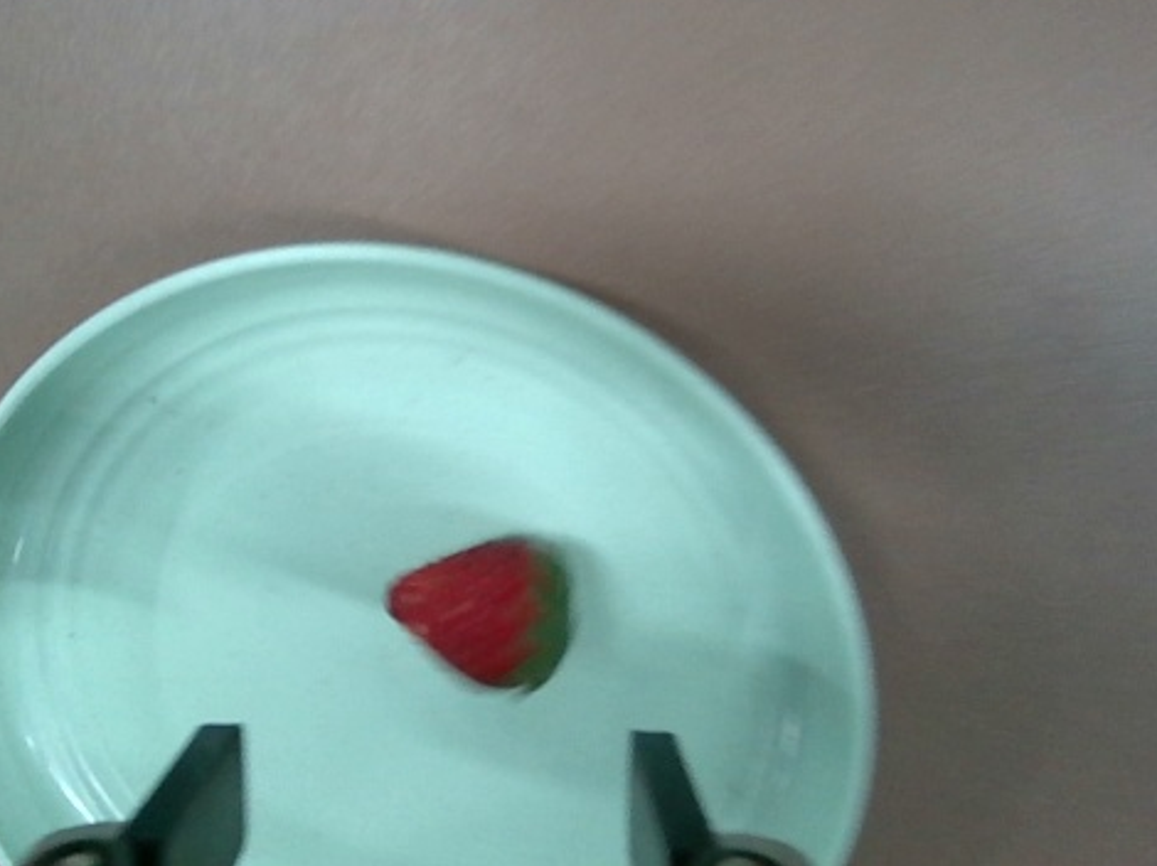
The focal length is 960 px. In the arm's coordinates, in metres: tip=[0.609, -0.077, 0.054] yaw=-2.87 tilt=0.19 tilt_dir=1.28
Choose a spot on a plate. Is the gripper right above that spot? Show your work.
Plate: pixel (195, 498)
Spot straight below the gripper: (465, 691)
Error right in the picture ≈ -0.061 m
Error up in the picture ≈ 0.039 m
Picture right, in the arm's axes = (cos(yaw), sin(yaw)) = (cos(-2.87), sin(-2.87)) = (-0.963, -0.268)
Picture up, in the arm's axes = (-sin(yaw), cos(yaw)) = (0.268, -0.963)
Move = error right · picture right + error up · picture up = -0.061 · (-0.963, -0.268) + 0.039 · (0.268, -0.963) = (0.069, -0.021) m
Target = tip + move = (0.609, -0.077) + (0.069, -0.021) = (0.678, -0.098) m
Length of the move = √(0.069² + (-0.021)²) = 0.072 m
Lined up (within 0.02 m)? 0.072 ≥ 0.02, so no
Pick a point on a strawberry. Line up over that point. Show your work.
Strawberry: pixel (491, 606)
Spot straight below the gripper: (465, 691)
Error right in the picture ≈ 0.006 m
Error up in the picture ≈ 0.021 m
Picture right, in the arm's axes = (cos(yaw), sin(yaw)) = (cos(-2.87), sin(-2.87)) = (-0.963, -0.268)
Picture up, in the arm's axes = (-sin(yaw), cos(yaw)) = (0.268, -0.963)
Move = error right · picture right + error up · picture up = 0.006 · (-0.963, -0.268) + 0.021 · (0.268, -0.963) = (0.000, -0.022) m
Target = tip + move = (0.609, -0.077) + (0.000, -0.022) = (0.609, -0.099) m
Length of the move = √(0.000² + (-0.022)²) = 0.022 m
Already lined up (within 0.02 m)? 0.022 ≥ 0.02, so no
